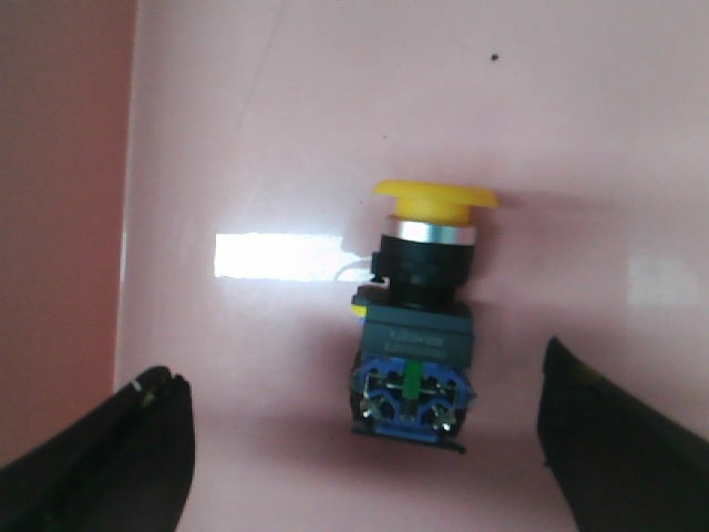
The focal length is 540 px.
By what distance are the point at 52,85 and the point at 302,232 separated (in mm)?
90

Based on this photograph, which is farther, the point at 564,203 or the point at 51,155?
the point at 564,203

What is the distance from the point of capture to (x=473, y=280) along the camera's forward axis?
195mm

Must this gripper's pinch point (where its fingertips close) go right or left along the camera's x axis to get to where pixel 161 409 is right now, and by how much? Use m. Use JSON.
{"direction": "left", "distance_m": 0.039}

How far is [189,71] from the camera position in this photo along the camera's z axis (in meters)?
0.203

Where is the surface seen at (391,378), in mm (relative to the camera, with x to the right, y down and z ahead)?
(12, 38, 167)

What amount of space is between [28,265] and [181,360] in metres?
0.064

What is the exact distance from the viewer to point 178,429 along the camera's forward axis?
11.2 centimetres

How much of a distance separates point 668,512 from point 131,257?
18.4 centimetres

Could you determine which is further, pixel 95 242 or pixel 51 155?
pixel 95 242

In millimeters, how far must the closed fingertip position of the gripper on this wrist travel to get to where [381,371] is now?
50

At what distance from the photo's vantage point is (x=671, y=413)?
18.9cm

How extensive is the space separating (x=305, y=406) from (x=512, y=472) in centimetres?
7.6

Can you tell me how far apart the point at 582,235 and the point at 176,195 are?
0.146 m

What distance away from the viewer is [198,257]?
0.202 meters

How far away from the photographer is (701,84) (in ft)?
0.616

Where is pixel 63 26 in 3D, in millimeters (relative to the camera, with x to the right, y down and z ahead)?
(-88, -70, 169)

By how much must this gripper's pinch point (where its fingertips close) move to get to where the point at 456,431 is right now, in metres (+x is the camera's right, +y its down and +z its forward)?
(0.029, 0.022, 0.049)

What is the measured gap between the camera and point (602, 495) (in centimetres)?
9.2

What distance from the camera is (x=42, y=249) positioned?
0.165 meters

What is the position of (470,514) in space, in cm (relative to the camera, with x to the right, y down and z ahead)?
(4.2, 9.2, 19.3)

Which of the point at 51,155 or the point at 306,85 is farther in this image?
the point at 306,85

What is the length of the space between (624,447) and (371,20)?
0.164 meters

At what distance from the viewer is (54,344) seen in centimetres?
17.3

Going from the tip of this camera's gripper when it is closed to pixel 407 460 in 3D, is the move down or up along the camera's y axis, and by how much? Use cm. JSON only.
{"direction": "down", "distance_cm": 4.2}
